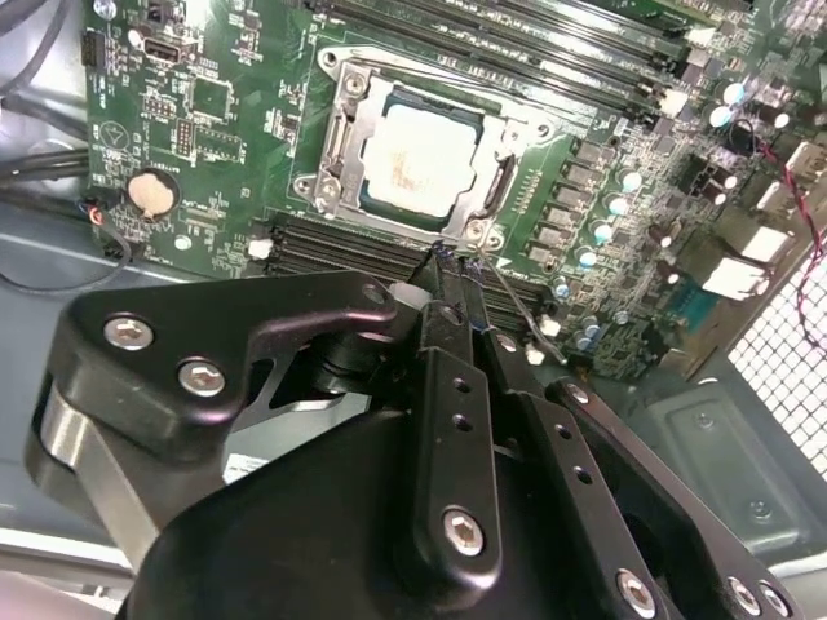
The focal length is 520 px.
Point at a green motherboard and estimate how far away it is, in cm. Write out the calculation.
Location: (573, 138)
Edges: (92, 189), (810, 189)
Span in pixels = 810 - 92 = 718 px
Actual span: about 31.9 cm
Distance from the camera = focal length * actual span / span in pixels = 520 * 31.9 / 718 = 23.1 cm
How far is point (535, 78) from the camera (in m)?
0.208
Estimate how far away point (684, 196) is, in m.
0.236
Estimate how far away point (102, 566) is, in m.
0.143
